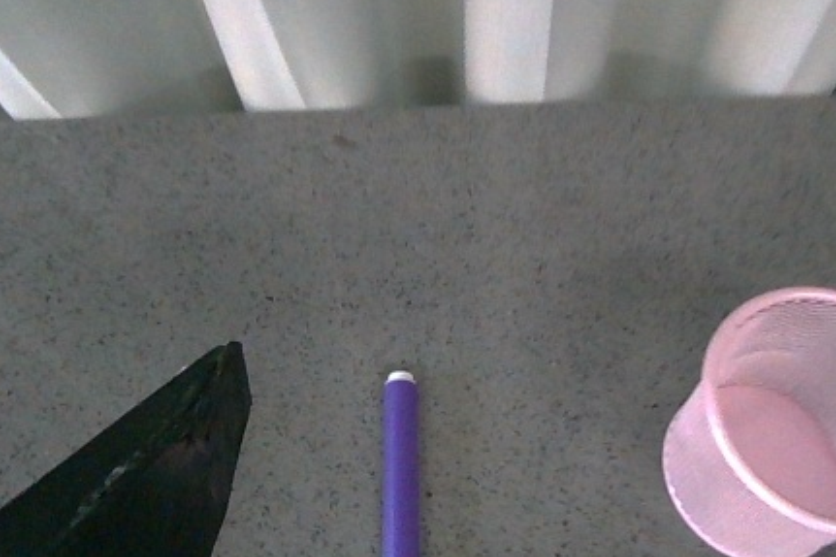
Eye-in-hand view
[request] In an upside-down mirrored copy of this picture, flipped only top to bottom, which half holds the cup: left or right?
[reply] right
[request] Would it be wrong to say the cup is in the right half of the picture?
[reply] no
